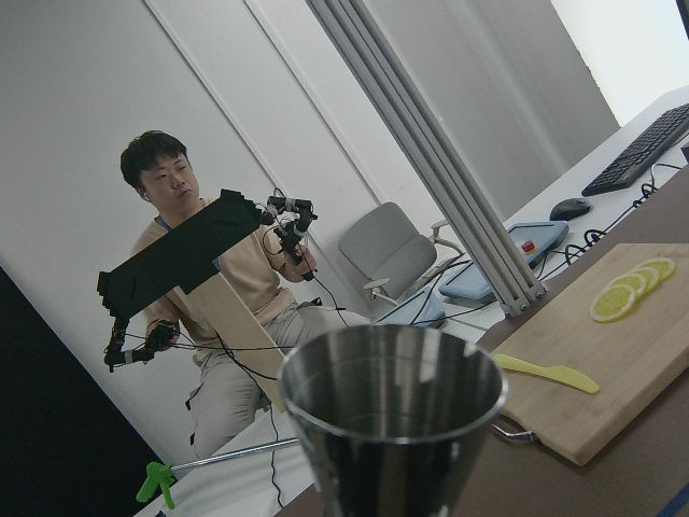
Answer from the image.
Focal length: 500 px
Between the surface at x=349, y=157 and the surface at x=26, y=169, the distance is 153 cm.
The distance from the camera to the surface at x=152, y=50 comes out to 238 cm.
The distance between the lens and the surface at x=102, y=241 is 233 cm.
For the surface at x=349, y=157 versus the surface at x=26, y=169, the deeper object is the surface at x=349, y=157.
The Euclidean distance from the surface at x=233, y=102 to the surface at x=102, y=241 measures 92 cm.
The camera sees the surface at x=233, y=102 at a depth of 251 cm.
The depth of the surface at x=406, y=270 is 256 cm.
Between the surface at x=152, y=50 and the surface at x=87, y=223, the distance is 88 cm.
